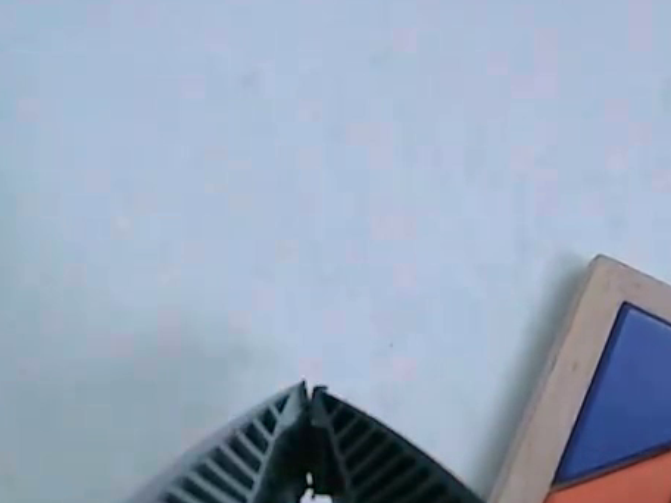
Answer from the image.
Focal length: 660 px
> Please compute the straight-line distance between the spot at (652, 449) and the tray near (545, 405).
~1.0 inches
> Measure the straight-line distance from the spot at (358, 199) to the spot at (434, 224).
~0.8 inches
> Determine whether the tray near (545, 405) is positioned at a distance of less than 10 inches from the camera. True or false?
true
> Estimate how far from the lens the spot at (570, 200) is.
~7.0 inches
